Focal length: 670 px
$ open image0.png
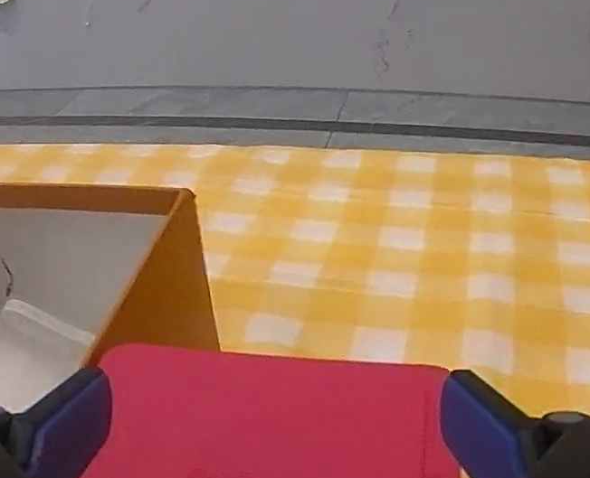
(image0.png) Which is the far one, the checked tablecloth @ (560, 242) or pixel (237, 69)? pixel (237, 69)
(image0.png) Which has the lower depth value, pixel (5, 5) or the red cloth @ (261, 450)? red cloth @ (261, 450)
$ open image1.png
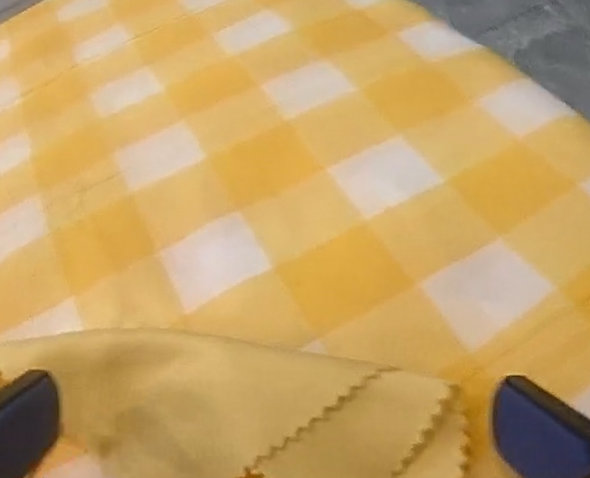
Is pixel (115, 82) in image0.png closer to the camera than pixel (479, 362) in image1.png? no
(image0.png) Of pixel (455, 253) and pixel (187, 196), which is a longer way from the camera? pixel (455, 253)
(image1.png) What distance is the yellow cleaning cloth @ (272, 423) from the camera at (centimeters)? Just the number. 15.2
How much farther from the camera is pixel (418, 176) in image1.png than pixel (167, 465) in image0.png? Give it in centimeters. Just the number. 3.7
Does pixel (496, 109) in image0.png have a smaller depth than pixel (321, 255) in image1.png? no
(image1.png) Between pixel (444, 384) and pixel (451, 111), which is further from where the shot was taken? pixel (451, 111)
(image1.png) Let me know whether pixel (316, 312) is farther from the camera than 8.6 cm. yes
